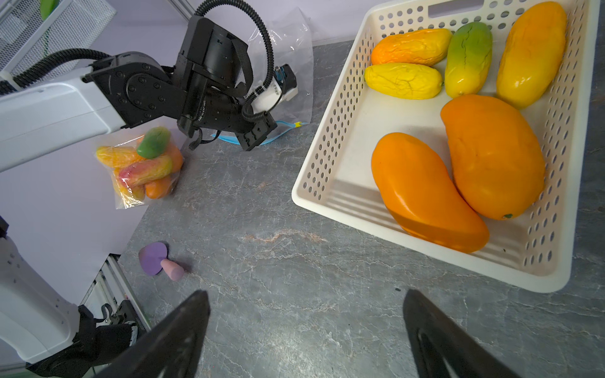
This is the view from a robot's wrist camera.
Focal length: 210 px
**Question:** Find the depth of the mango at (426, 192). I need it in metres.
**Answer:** The camera is 0.222 metres from the mango at (426, 192).

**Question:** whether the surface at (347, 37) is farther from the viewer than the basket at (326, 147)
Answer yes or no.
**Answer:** Yes.

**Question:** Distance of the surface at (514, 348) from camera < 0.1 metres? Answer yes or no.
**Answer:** No.

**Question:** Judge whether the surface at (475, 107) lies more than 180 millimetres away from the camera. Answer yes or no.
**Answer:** Yes.

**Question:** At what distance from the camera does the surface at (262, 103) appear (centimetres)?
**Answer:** Roughly 33.0 centimetres.

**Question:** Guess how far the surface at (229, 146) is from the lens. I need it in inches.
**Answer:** 21.6 inches from the camera.

